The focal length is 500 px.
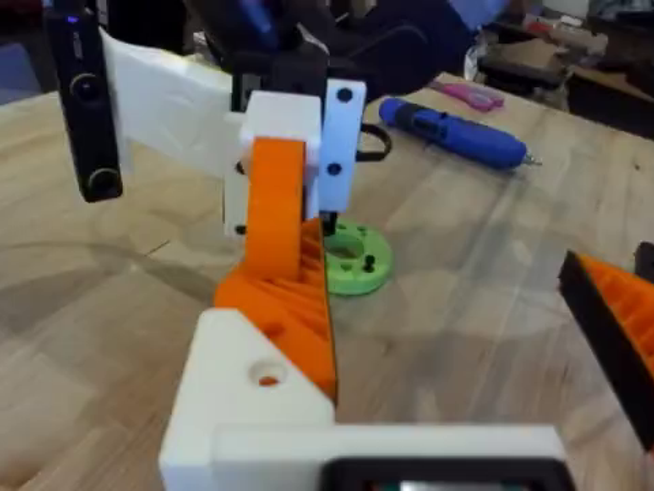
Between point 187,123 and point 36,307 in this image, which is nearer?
point 187,123

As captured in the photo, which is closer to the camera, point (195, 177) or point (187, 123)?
point (187, 123)

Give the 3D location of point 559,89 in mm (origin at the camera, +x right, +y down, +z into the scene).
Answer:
(656, -440, 1401)

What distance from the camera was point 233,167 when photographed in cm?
27.8

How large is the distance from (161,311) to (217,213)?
0.137m

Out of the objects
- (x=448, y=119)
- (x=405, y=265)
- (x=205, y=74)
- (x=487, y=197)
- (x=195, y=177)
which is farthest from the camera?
(x=448, y=119)

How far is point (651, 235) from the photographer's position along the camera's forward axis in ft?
1.922

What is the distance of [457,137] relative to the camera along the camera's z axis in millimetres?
652

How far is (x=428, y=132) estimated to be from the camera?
676 millimetres

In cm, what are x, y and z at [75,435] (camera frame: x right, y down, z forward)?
(-14.4, 10.9, 28.5)

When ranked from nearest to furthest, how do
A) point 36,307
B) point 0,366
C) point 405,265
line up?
point 0,366
point 36,307
point 405,265

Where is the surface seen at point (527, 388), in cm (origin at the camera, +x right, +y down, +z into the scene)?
(15.0, 10.6, 36.7)

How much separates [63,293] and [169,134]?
0.516 ft

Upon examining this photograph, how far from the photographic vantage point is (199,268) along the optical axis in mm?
413

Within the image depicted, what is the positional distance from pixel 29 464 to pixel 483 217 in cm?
46.4

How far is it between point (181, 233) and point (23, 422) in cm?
19.9

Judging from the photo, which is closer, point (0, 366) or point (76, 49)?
point (76, 49)

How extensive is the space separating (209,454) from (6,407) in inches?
10.43

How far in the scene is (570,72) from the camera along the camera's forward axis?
154.2 cm

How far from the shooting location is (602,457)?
33.0 cm

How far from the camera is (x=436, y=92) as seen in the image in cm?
86.2

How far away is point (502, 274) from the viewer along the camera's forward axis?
474 mm

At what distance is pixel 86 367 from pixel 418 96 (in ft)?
2.236
